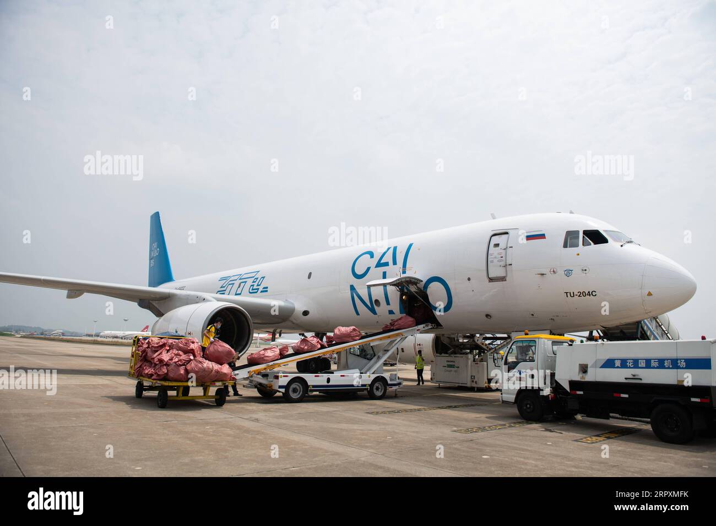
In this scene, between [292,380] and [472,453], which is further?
[292,380]

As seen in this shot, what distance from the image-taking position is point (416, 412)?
9953mm

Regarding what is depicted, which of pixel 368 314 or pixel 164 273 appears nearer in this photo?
pixel 368 314

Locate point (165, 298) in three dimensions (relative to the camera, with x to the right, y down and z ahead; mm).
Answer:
(-6229, 1150, 15922)

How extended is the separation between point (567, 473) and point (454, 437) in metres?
2.24

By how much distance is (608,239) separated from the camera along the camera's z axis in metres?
10.2

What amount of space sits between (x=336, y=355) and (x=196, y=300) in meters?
5.04

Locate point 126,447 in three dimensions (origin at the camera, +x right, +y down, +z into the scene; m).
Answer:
(-2.70, 2.15, 5.75)

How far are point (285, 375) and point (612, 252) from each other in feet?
24.1

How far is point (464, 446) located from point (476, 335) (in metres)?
10.1

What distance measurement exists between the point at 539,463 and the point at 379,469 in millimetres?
1948

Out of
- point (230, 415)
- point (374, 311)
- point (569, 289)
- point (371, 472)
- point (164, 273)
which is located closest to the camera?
point (371, 472)

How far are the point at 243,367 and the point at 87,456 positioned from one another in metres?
6.35

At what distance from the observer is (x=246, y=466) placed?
5059 mm

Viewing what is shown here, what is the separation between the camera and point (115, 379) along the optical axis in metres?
14.8

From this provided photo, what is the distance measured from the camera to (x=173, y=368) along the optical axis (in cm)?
923

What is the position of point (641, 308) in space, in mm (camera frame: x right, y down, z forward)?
(5487, 878, 9508)

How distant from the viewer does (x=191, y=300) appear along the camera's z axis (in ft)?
51.2

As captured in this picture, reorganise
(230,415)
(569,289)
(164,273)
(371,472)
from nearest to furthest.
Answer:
(371,472) → (230,415) → (569,289) → (164,273)

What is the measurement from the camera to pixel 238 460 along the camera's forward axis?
5324mm

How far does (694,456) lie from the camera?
6.41m

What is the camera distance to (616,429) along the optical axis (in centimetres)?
880
